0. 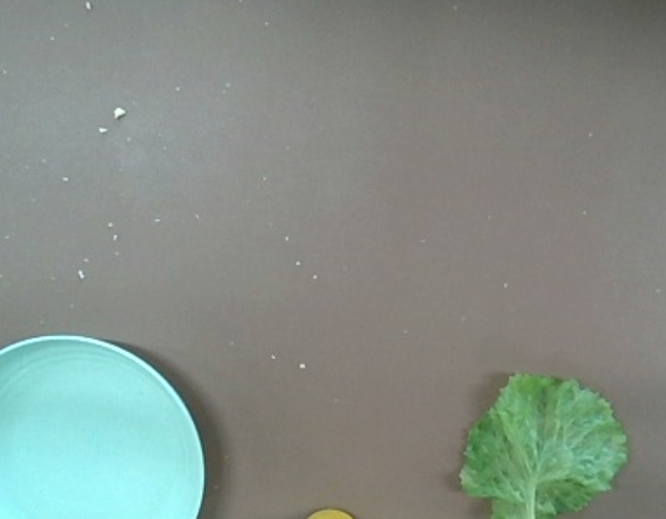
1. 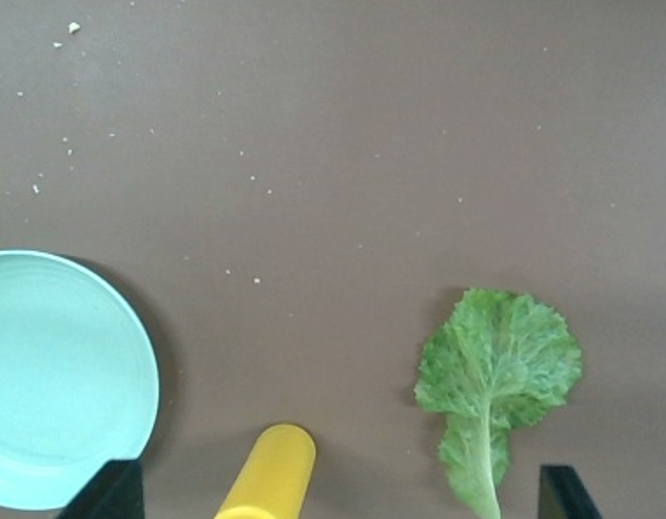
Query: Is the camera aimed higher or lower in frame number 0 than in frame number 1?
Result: higher
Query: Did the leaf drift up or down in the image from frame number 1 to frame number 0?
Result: down
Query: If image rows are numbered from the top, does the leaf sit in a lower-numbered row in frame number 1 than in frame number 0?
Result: yes
